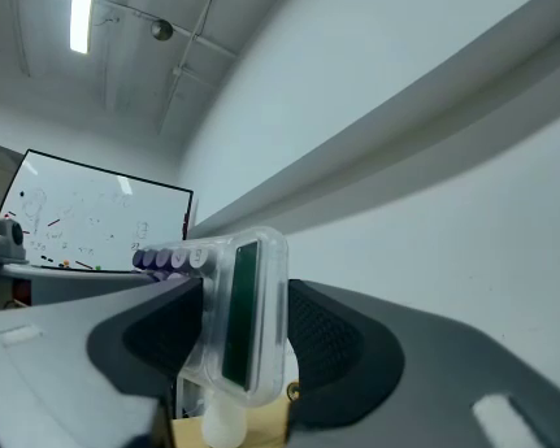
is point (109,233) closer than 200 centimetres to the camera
yep
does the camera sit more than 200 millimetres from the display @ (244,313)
nope
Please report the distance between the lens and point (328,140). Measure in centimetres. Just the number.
45.6
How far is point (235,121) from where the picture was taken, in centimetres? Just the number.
97.2
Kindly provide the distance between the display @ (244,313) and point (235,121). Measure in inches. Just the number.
43.1
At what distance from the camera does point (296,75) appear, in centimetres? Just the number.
58.7
